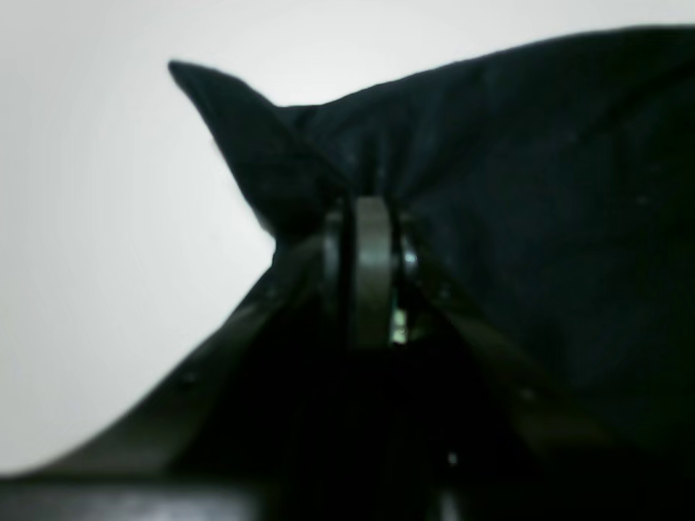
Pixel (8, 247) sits 21 centimeters from the camera.
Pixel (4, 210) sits 22 centimeters from the camera.
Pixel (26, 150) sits 22 centimeters from the camera.
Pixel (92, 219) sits 21 centimeters from the camera.
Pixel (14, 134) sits 22 centimeters from the camera.
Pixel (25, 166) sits 22 centimeters from the camera.
